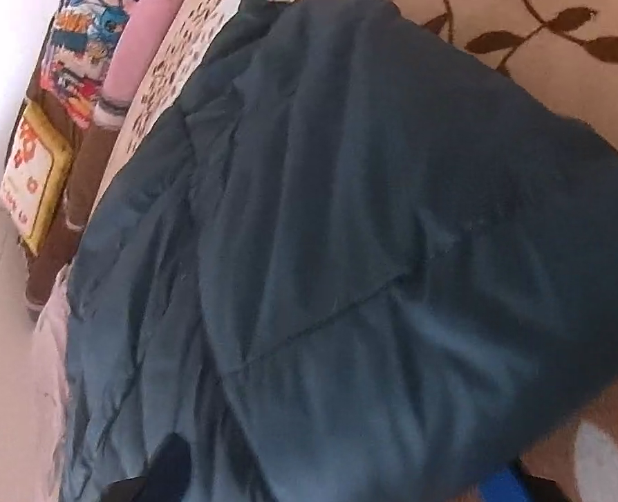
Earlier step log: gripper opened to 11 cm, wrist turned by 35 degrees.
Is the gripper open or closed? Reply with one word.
Open
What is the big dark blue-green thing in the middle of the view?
It is a puffy, quilted piece of fabric with stitched seams, possibly a jacket or a blanket.
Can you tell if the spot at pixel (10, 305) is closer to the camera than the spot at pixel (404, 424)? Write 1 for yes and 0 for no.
0
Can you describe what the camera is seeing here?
A large, puffy, dark blue-green piece of quilted fabric fills most of the view, lying on a beige surface with a brown leaf pattern. Along the left side there is brown furniture with colourful items on it, including a white square with a yellow border and orange flowers. Dark gripper tips show at the bottom edge.
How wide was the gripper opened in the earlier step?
The gripper was opened to 11 cm.
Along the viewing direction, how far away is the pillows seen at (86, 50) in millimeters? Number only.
859
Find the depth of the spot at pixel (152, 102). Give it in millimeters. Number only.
667
